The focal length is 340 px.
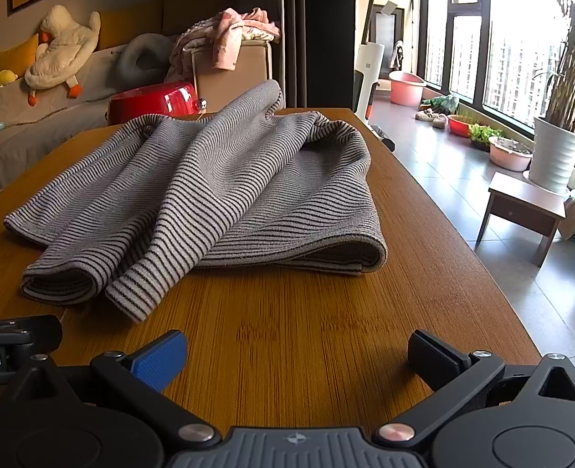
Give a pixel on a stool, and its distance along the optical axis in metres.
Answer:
(520,212), 1.042 metres

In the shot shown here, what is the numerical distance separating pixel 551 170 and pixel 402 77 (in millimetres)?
2547

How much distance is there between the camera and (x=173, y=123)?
378mm

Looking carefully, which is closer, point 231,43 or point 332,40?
point 231,43

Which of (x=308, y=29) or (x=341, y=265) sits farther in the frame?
(x=308, y=29)

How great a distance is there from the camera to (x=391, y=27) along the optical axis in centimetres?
343.8

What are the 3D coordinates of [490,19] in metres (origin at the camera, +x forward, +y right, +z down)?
(2.102, 1.702, -1.875)

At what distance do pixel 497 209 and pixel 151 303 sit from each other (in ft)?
4.212

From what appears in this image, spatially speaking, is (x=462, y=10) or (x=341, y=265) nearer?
(x=341, y=265)

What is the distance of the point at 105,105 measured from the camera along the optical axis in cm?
123.4

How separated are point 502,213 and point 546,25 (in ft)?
5.732

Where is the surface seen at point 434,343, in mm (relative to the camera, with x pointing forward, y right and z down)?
(112, 54, 39)

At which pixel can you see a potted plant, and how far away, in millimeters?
(561, 148), 1271 millimeters

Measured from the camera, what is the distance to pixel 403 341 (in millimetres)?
154

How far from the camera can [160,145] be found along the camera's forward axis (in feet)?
1.112

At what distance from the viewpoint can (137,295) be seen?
0.468ft

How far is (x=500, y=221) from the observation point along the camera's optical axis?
1.307 m

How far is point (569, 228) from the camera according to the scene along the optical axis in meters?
1.153

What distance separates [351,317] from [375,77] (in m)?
1.916
